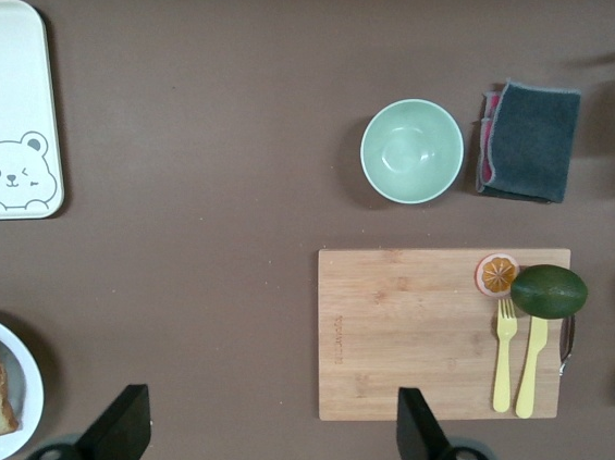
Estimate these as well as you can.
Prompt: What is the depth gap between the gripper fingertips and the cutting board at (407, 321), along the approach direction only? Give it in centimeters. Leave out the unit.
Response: 38.5

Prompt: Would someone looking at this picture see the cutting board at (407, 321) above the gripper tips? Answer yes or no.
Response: yes

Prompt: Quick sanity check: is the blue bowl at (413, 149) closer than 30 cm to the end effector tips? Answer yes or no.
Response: no

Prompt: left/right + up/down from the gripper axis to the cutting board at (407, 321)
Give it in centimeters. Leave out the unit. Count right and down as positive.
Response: (15.0, 8.8)

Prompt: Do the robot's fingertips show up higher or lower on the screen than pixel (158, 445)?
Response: higher

